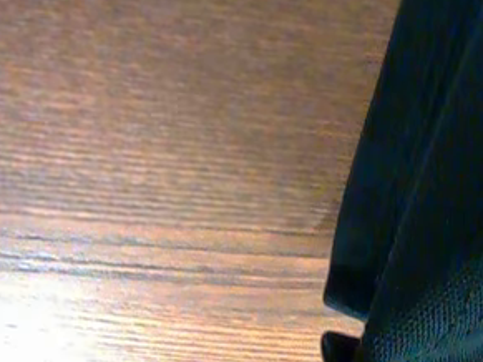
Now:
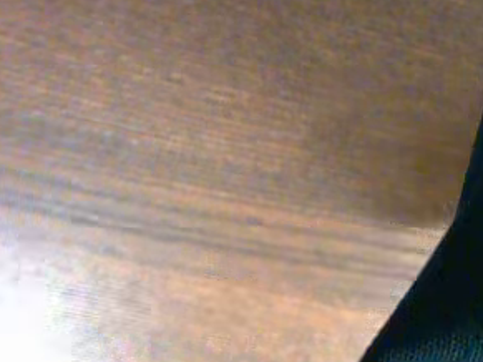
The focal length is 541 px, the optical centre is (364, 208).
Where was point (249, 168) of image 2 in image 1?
[109, 182]
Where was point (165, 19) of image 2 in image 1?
out of view
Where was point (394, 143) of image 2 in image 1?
[271, 134]
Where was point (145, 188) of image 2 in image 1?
out of view
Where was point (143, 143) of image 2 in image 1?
out of view
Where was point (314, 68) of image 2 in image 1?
[163, 58]
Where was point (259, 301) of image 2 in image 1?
[148, 330]
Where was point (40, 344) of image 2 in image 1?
out of view
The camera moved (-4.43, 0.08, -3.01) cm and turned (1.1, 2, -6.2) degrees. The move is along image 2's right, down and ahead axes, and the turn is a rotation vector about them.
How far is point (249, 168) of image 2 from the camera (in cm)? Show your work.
Same point in image 1: (109, 182)
Lens distortion: small
Corrected for the turn = (109, 182) rotated by (-1.1, -2, 6.2) degrees = (90, 163)
Parallax in x = 90 − 249 = -159 px
Pixels from centre = 90 − 364 = -274 px
Depth = (focal length × move right − pixels from centre × move ahead) / parallax = (541 × (-4.43) − (-274) × (-3.01)) / (-159) = (-2396.63 − 824.74) / (-159) = -3221.37 / (-159) = 20.3 cm
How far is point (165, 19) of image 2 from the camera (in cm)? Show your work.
Same point in image 1: out of view, so can't triangulate
Estimated depth ≈ 18.6 cm
